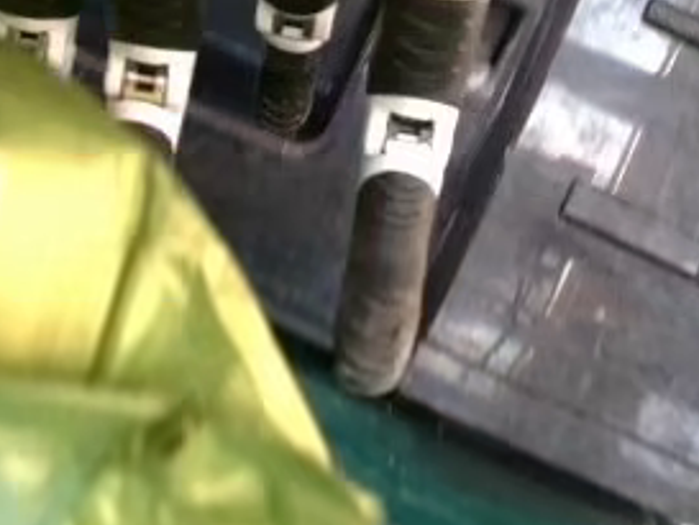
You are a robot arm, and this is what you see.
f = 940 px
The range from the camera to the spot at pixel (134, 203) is 6.7 centimetres.
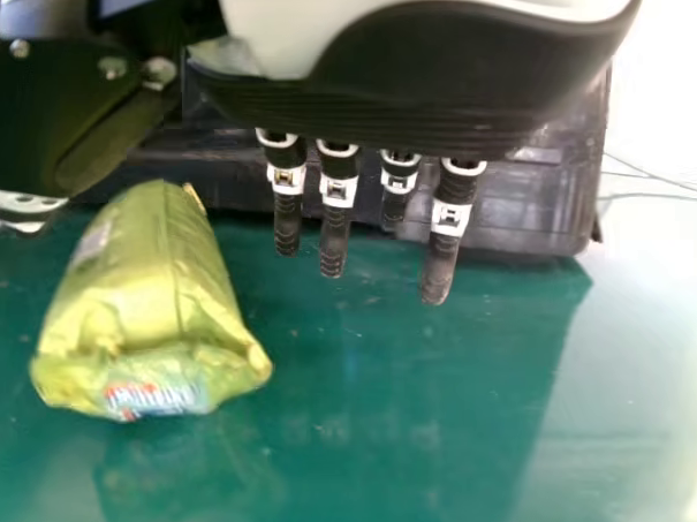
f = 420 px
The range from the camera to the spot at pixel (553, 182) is 18.4 centimetres.
